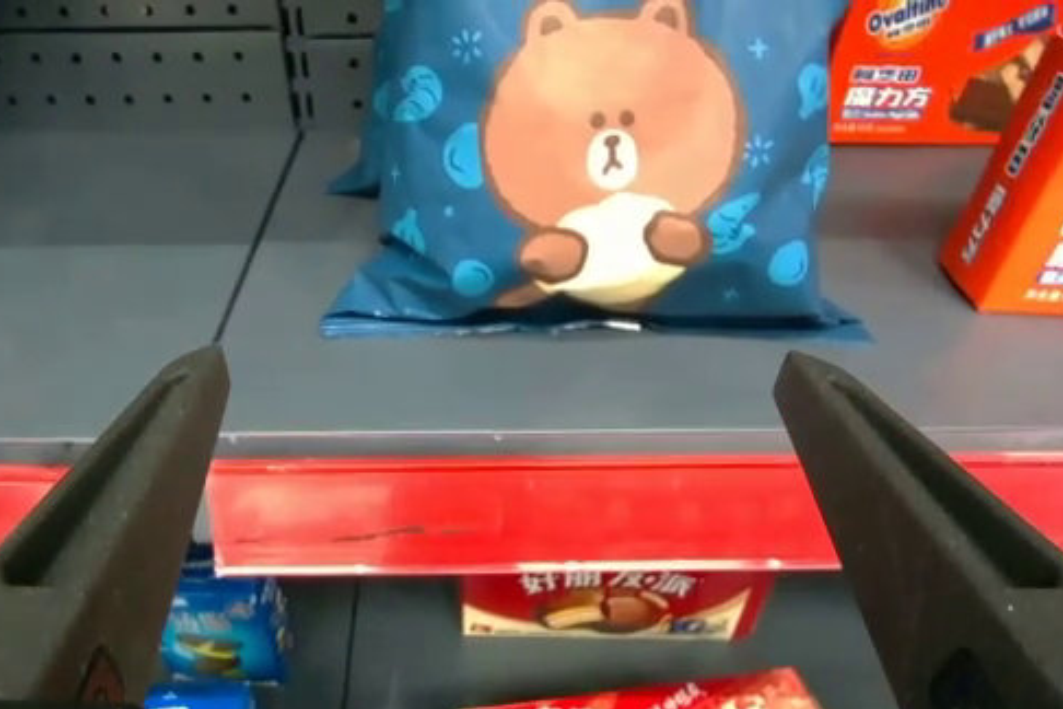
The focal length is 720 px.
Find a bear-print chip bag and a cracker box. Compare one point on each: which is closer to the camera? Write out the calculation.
Bear-print chip bag: pixel (606, 173), depth ≈ 23.9 cm
Cracker box: pixel (1050, 252), depth ≈ 27.4 cm
Depths: 23.9 < 27.4
Closer: bear-print chip bag
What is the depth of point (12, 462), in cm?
24.5
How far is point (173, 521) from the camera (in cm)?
10.0
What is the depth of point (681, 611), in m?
0.612
